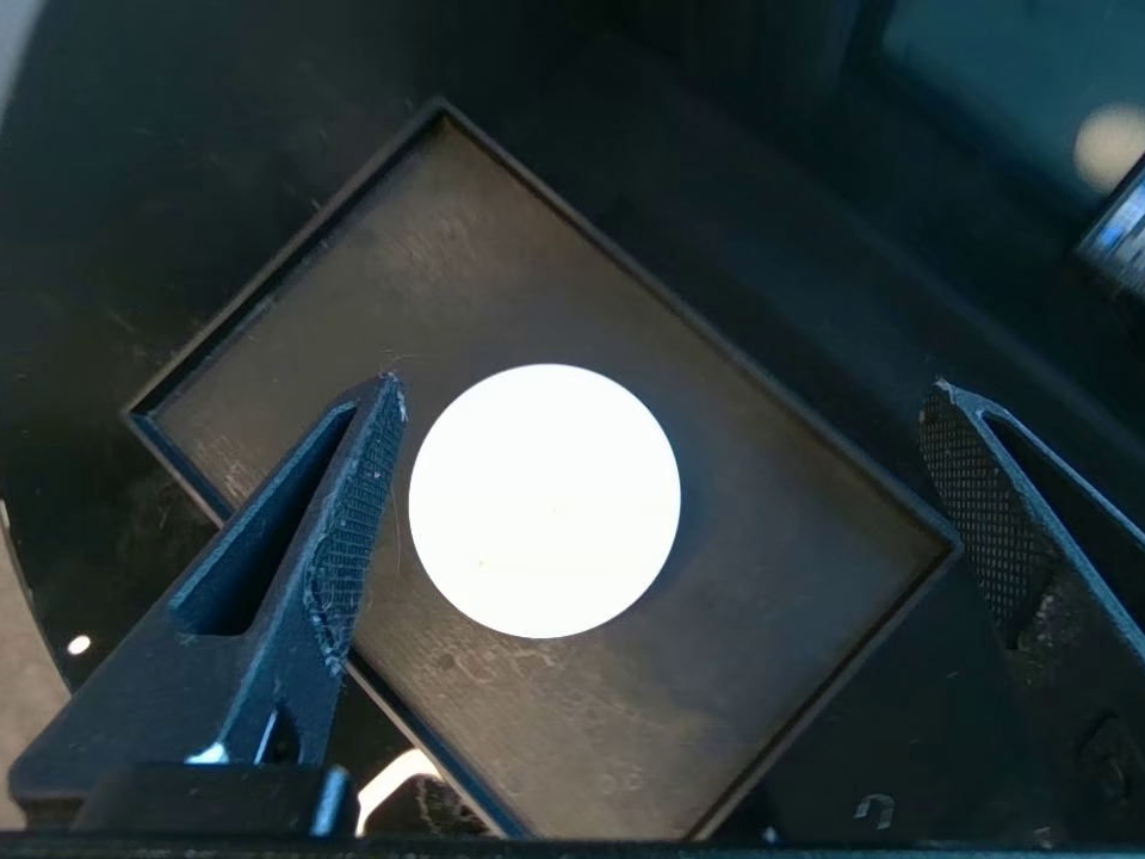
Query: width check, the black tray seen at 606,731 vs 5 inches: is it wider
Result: yes
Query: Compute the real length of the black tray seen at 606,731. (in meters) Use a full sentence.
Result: At its longest, the black tray seen at 606,731 measures roughly 0.373 meters.
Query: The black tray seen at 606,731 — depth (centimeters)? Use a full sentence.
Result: From the viewpoint of this photo, the black tray seen at 606,731 is 37.0 centimeters away.
